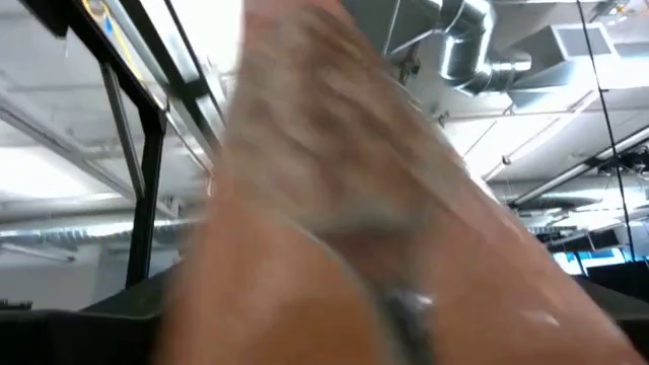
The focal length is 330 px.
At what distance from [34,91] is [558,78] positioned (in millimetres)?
4174

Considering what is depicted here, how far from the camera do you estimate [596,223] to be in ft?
15.538

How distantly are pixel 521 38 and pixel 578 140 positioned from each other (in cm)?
172.0

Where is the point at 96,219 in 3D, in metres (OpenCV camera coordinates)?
(-2.859, 0.431, 4.126)

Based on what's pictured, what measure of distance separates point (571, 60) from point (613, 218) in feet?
11.799

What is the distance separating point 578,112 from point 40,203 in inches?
243.51

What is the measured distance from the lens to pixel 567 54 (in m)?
2.299

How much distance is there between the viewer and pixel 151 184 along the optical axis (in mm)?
792

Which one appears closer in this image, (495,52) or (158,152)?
(158,152)

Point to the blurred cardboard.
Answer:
(303,252)

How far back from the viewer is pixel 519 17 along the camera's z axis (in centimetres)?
240.1

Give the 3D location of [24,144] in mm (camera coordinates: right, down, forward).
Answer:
(-2859, -391, 3128)

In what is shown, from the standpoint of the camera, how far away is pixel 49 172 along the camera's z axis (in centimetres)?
357.0

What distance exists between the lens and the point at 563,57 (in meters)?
2.293

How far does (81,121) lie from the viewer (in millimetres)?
3029

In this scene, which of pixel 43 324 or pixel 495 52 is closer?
pixel 43 324

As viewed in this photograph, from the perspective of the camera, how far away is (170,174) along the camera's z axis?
3.773m

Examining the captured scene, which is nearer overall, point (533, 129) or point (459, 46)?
point (459, 46)
